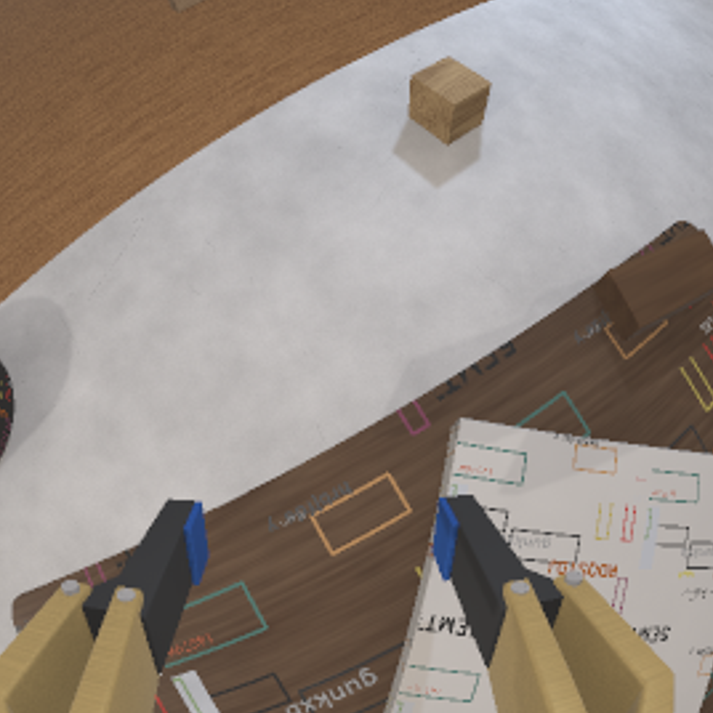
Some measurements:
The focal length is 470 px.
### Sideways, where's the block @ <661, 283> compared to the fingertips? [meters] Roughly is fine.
right by 0.17

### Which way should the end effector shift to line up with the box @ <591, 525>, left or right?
right

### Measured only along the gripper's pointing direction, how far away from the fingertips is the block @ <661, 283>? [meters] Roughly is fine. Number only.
0.06

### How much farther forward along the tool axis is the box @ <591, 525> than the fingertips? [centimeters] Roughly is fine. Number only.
1

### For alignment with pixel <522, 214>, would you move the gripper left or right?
right

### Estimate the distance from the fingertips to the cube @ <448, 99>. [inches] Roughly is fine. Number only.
9

